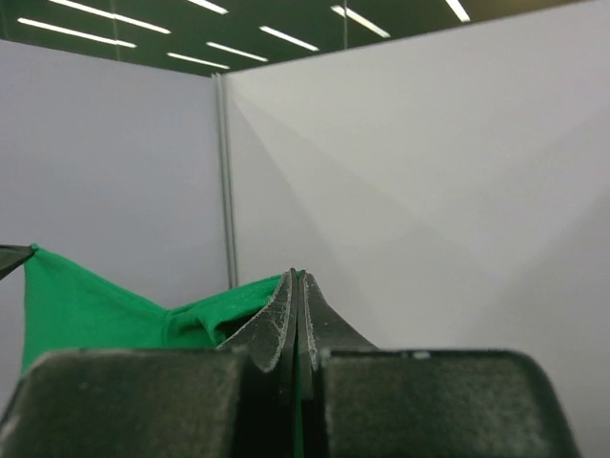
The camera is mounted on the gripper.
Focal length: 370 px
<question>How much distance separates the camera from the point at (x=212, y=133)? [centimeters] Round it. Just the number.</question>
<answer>118</answer>
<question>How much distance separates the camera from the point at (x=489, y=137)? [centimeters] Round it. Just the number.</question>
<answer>78</answer>
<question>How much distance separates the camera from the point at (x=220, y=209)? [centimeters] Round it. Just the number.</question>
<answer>124</answer>
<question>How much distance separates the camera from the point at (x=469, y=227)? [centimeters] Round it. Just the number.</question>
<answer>84</answer>
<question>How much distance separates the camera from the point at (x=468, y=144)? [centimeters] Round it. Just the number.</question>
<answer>80</answer>
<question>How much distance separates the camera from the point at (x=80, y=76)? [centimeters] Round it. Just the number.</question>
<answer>86</answer>
